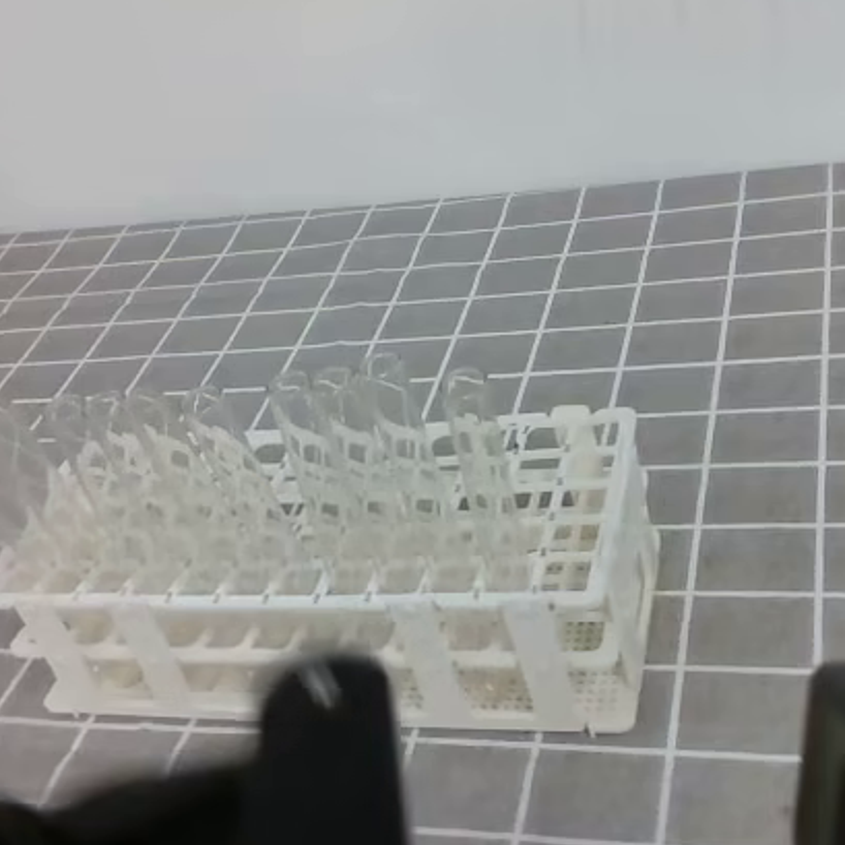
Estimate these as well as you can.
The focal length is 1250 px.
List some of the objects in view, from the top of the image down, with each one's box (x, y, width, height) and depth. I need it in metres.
clear glass test tube: [182, 386, 124, 203], 0.476 m
clear glass test tube: [122, 393, 116, 194], 0.515 m
clear glass test tube: [87, 393, 105, 196], 0.547 m
clear glass test tube: [43, 395, 112, 179], 0.494 m

